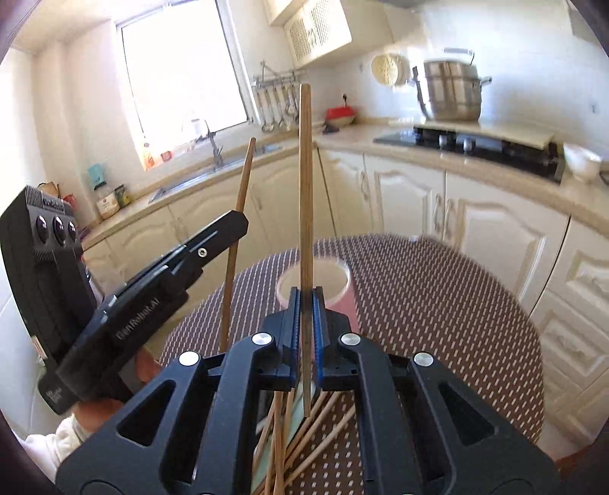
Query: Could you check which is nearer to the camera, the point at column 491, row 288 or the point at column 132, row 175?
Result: The point at column 491, row 288
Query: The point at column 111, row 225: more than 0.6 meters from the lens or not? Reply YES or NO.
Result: YES
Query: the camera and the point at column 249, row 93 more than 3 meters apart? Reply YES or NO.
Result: NO
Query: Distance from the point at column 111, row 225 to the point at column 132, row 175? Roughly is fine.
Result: About 0.55 meters
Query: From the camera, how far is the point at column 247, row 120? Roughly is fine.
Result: About 1.63 meters
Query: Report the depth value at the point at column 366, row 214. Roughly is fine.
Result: About 1.11 meters
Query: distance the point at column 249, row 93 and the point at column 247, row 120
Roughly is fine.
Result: About 0.22 meters
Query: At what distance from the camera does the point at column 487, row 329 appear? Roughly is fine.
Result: About 0.23 meters
